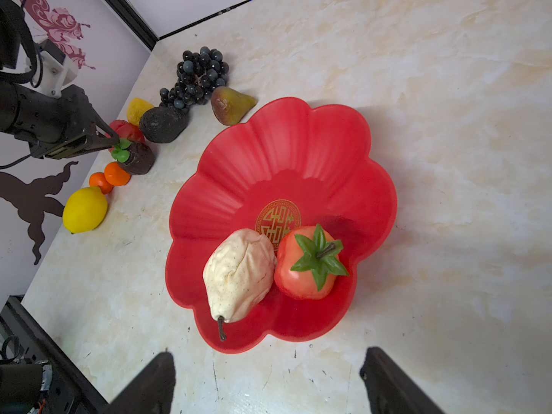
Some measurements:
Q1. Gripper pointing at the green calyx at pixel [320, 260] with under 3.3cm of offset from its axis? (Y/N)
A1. N.

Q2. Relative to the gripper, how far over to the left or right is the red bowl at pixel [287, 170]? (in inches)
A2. Right: 0.8in.

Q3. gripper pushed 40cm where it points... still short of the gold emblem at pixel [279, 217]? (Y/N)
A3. N.

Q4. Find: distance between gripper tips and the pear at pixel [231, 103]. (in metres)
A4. 0.355m.

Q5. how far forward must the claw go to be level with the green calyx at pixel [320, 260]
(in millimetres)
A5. 105mm.

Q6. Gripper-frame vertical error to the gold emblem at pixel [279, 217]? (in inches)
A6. Down: 1.8in.

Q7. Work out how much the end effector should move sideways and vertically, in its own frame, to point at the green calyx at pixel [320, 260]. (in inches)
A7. Right: 1.5in; down: 1.1in.

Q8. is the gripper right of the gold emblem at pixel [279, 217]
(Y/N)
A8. N.

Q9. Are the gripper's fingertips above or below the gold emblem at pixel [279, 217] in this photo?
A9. Below.

